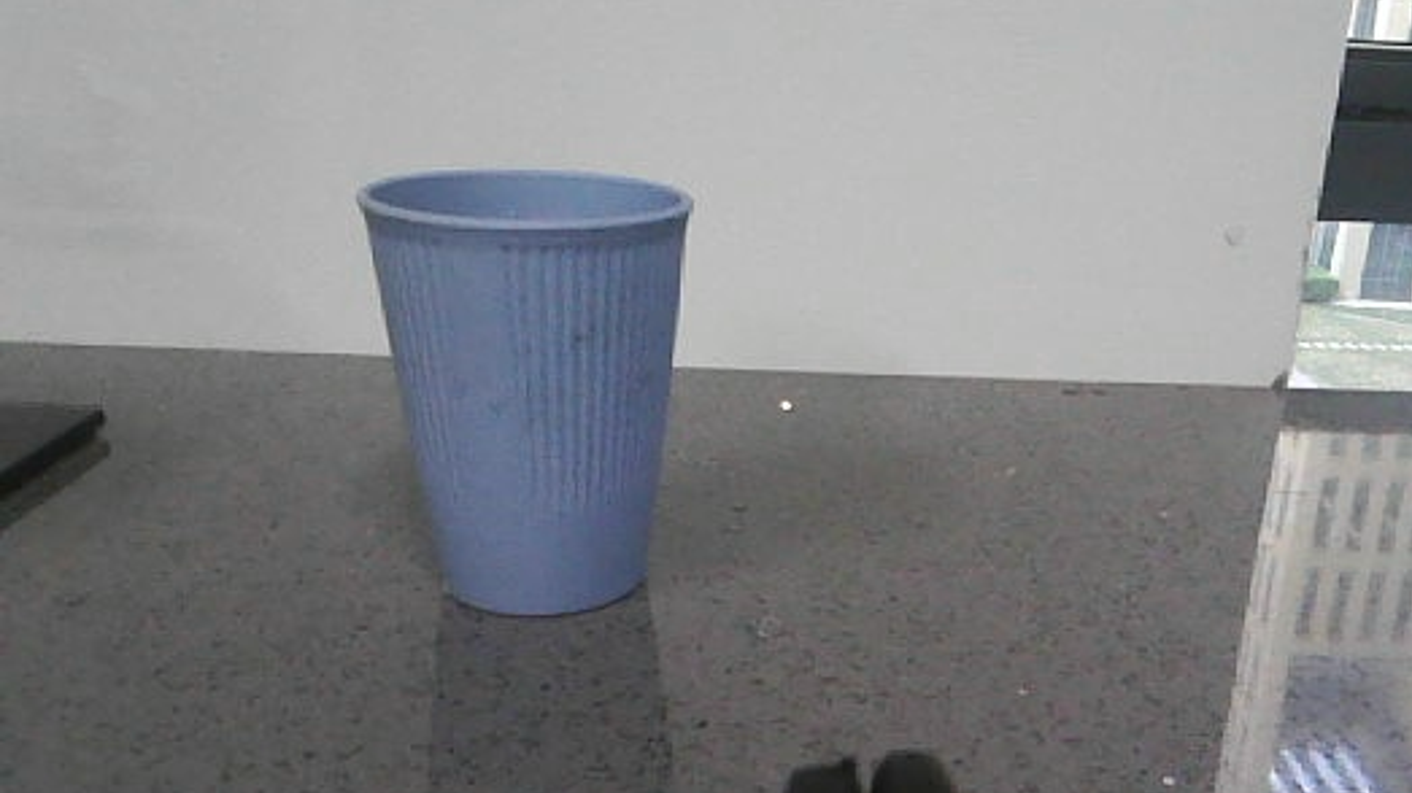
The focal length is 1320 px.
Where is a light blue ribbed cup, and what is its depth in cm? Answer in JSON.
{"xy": [525, 281], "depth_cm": 30.5}
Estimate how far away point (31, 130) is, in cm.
53.5
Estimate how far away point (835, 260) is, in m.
0.578
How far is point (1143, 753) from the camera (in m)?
0.307
